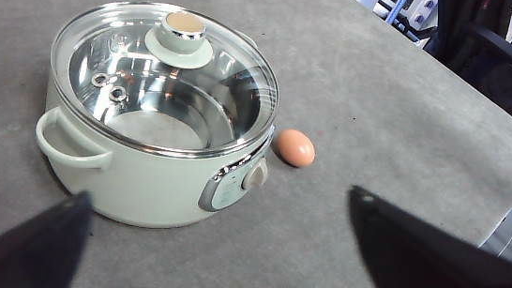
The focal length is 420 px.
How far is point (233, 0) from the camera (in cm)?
88.5
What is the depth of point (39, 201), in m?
0.45
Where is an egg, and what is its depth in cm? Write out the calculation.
Location: (293, 145)
Edges: (295, 129), (295, 166)
Apparent span = 166 - 129 = 37 px
True span ≈ 5.0 cm
Distance from the camera = focal length * true span / apparent span = 420 * 5.0 / 37 = 56.8 cm
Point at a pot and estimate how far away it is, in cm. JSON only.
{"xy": [156, 125], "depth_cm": 54.5}
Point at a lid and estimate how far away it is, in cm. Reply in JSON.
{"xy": [171, 83], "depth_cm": 55.6}
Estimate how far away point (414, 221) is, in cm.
10.5
